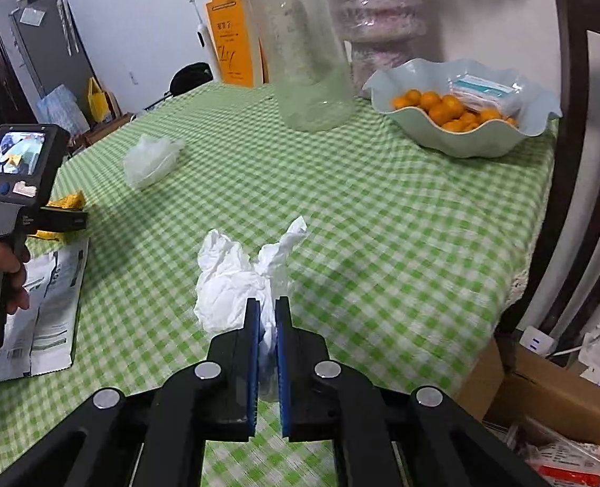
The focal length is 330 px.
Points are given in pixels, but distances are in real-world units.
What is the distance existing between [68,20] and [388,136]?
9.987 feet

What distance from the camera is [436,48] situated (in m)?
0.434

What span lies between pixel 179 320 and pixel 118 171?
346 millimetres

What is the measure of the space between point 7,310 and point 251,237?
0.774 feet

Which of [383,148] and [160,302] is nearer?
[160,302]

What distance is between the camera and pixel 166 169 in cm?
39.1

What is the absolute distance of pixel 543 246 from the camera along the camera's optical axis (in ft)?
1.158

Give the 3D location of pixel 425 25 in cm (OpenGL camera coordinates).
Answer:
(18.4, 29.7, -35.6)

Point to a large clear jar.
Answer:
(302, 48)

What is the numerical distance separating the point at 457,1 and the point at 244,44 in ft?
1.380

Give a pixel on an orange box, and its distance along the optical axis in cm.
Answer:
(233, 43), 58.5 cm

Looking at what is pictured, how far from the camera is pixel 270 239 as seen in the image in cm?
26.8

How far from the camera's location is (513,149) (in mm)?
283

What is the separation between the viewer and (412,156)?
29.0cm

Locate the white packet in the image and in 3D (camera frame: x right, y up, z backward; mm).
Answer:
[51, 307], at (-240, -68, -247)

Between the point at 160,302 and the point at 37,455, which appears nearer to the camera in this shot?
the point at 37,455

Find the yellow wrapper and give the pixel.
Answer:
[66,204]

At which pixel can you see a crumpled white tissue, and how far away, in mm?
[239, 275], 151 mm

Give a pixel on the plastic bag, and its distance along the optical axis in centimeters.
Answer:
[151,156], 36.9 centimeters

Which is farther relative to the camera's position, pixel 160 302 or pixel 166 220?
pixel 166 220

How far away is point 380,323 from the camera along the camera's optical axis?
193mm

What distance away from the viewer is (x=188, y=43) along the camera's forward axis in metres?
0.938

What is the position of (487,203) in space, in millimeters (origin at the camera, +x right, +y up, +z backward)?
(161, 32, -245)
